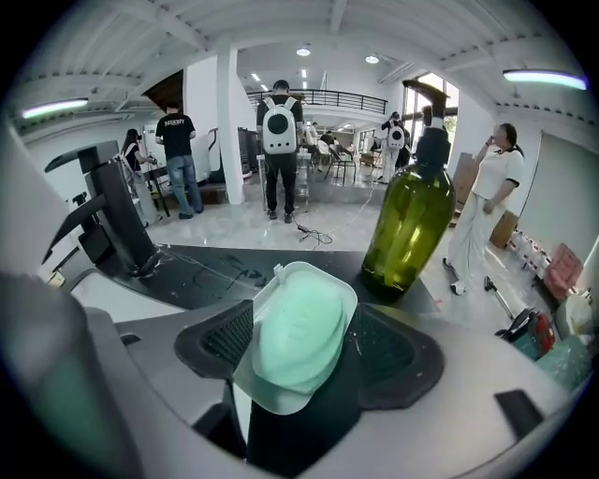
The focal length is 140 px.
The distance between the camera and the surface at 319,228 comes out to 1.70 m.
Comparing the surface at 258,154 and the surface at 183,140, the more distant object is the surface at 258,154.
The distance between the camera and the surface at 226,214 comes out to 2.01 m.
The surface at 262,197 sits 2.37 m from the camera.
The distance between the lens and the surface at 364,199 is 2.30 m.
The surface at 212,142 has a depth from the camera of 2.15 m.
